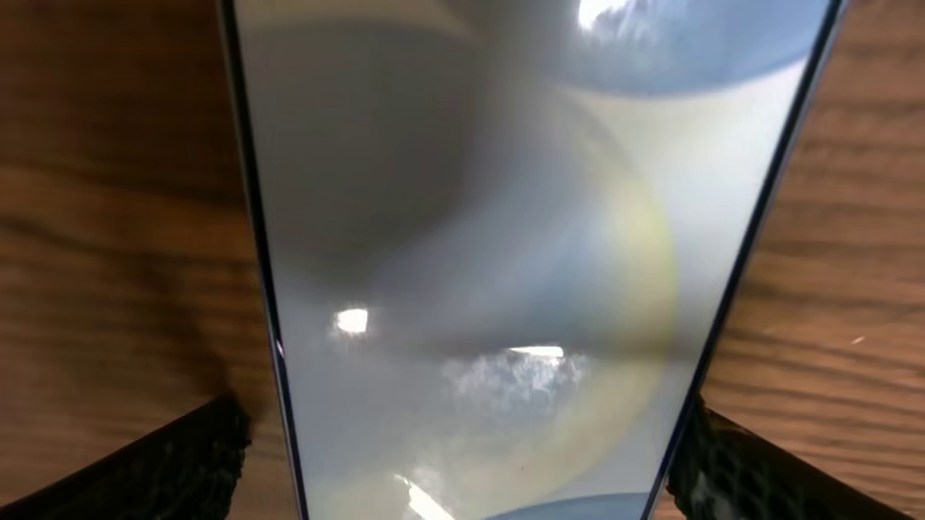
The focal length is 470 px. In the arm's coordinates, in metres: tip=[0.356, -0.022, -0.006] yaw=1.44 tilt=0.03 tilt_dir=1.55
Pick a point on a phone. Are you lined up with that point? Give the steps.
Phone: pixel (515, 152)
Where the gripper would land: (458, 418)
Error right in the picture ≈ 0.009 m
Error up in the picture ≈ 0.055 m
Picture right, in the arm's axes = (cos(yaw), sin(yaw)) = (cos(1.44), sin(1.44)) = (0.130, 0.991)
Picture up, in the arm's axes = (-sin(yaw), cos(yaw)) = (-0.991, 0.130)
Move = error right · picture right + error up · picture up = 0.009 · (0.130, 0.991) + 0.055 · (-0.991, 0.130) = (-0.053, 0.016) m
New position = tip + move = (0.356, -0.022) + (-0.053, 0.016) = (0.303, -0.006) m
Length of the move = √((-0.053)² + 0.016²) = 0.055 m
Lined up (within 0.02 m)? 0.055 ≥ 0.02, so no
